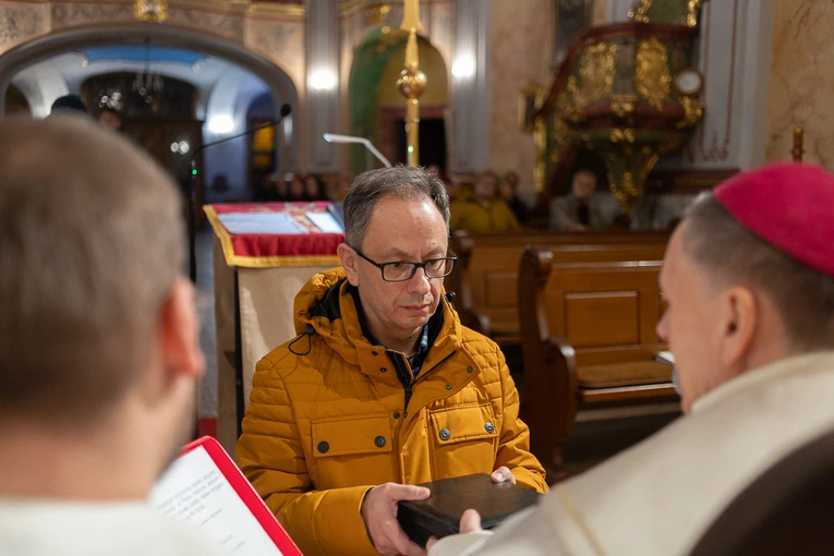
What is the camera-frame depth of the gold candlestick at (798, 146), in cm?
578.5
